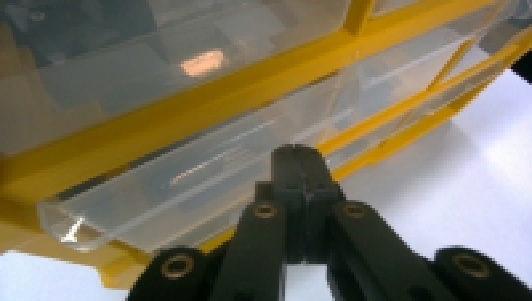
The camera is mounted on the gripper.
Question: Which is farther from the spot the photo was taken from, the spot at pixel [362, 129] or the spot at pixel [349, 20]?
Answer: The spot at pixel [362, 129].

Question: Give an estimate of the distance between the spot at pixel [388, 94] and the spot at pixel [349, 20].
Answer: 0.103 m.

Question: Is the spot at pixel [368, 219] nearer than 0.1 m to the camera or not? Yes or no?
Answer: Yes.

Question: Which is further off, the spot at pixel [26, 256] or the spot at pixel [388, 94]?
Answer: The spot at pixel [26, 256].

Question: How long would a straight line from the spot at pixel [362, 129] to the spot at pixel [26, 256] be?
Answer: 0.318 m.

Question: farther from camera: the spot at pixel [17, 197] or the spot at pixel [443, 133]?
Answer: The spot at pixel [443, 133].

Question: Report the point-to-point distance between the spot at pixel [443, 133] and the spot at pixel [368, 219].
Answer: 0.341 m.

